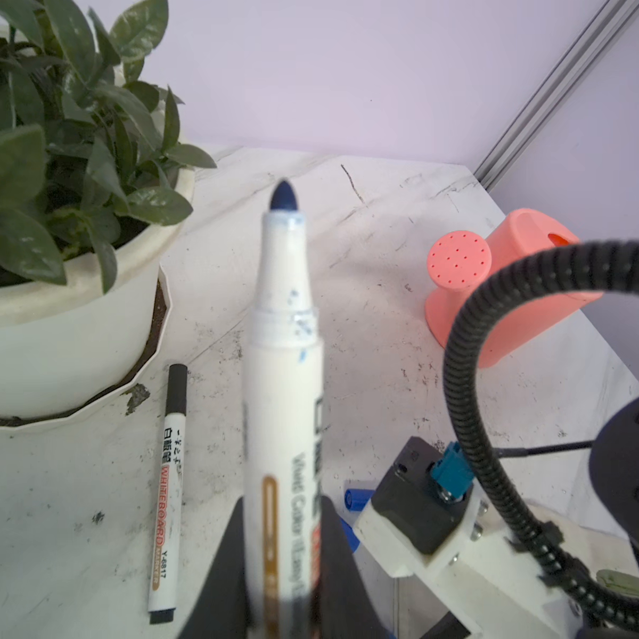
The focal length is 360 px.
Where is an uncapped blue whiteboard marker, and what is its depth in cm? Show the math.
Position in the image: (283, 331)
Edge pixels: (242, 408), (322, 408)
Span in the image = 322 − 242 = 80 px
True span ≈ 1.3 cm
Distance = focal length × true span / span in the image = 360 × 1.3 / 80 = 5.8 cm
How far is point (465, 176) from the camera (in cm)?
59.9
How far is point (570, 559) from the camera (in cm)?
13.2
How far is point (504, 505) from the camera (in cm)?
13.3
